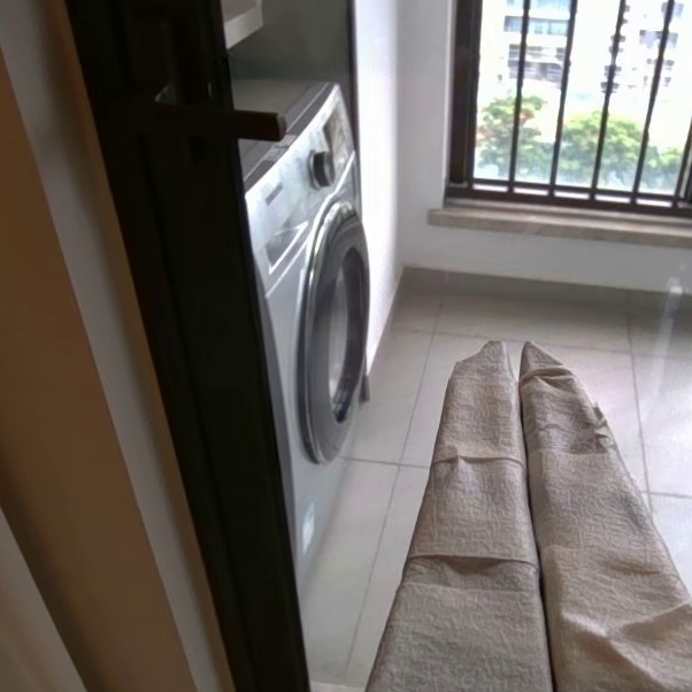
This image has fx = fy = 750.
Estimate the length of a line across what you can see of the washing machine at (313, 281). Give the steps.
Actual size ≈ 78.9 cm
Opposite edges: (289, 82), (338, 490)
Size in the image = √((338 − 289)² + (490 − 82)²) = 411 px
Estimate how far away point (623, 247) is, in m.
2.19
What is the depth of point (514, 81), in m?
2.04
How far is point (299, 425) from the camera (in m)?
1.20
